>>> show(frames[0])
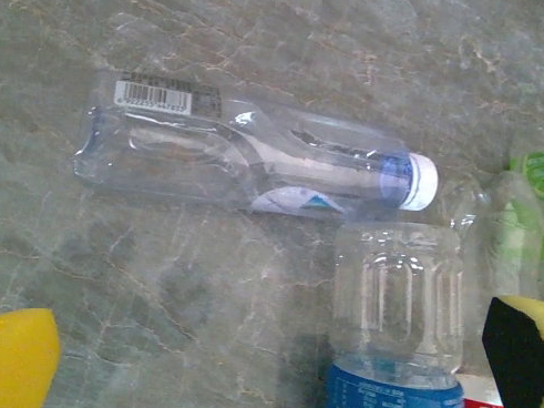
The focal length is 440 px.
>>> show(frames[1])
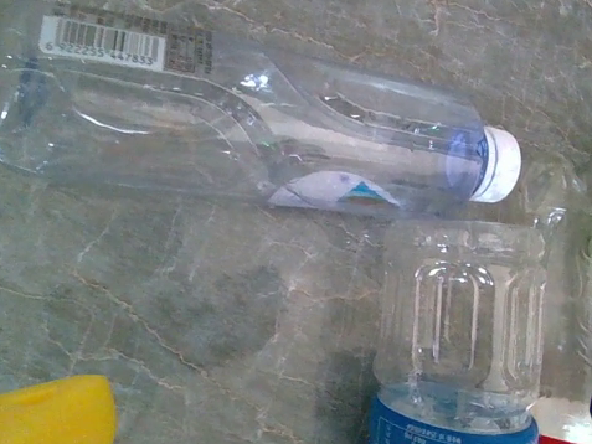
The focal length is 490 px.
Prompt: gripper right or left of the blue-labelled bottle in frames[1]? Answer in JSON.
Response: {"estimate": "left"}

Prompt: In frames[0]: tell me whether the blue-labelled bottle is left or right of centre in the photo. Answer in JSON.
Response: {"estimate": "right"}

